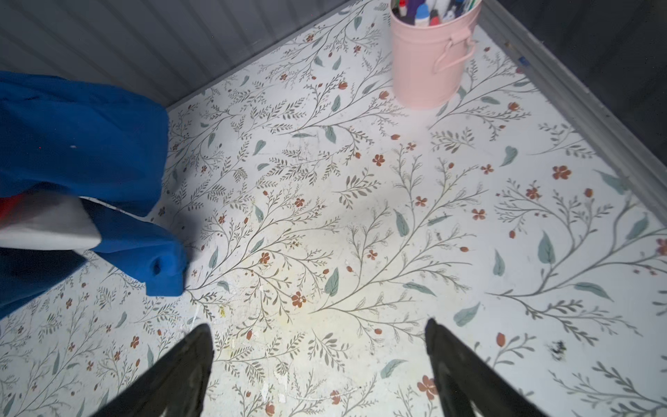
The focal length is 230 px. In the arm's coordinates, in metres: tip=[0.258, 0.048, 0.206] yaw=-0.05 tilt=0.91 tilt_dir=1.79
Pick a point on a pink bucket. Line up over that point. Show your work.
Pink bucket: at (434, 51)
Spot straight below the gripper: (380, 321)
Gap right in the picture: about 0.089 m
Gap up in the picture: about 0.255 m
Picture right, in the arm's axes = (cos(yaw), sin(yaw)) = (cos(-0.05), sin(-0.05)) = (0.999, -0.050)
Picture up, in the arm's axes = (-sin(yaw), cos(yaw)) = (0.050, 0.999)
Move = gap right * picture right + gap up * picture up = 0.089 * (0.999, -0.050) + 0.255 * (0.050, 0.999) = (0.102, 0.250) m
Goal = tip + move = (0.258, 0.048) + (0.102, 0.250) = (0.360, 0.298) m
Length of the move = sqrt(0.102^2 + 0.250^2) = 0.270 m
Lined up to begin with (within 0.02 m)? 0.270 >= 0.02, so no
